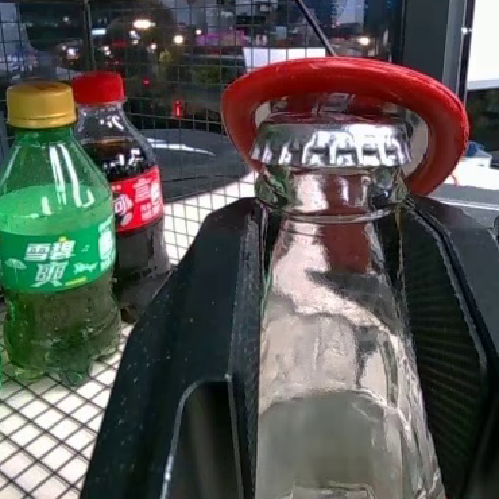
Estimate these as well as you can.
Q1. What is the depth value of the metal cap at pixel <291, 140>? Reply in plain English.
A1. In camera coordinates, the metal cap at pixel <291, 140> has a depth of 9.2 cm.

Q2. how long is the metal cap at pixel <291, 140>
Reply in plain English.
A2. Measured end to end, the metal cap at pixel <291, 140> is approximately 2.7 cm.

